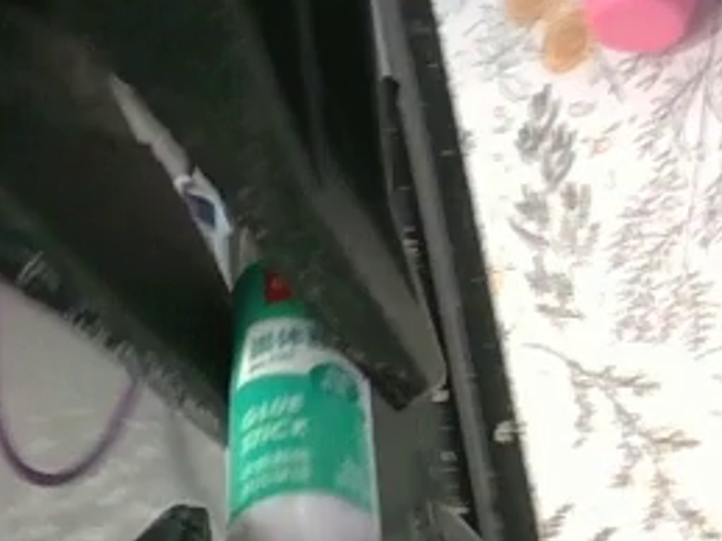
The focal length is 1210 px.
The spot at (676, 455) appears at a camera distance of 0.392 m.
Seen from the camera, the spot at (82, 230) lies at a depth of 0.159 m.
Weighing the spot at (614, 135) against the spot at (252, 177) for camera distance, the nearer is the spot at (252, 177).
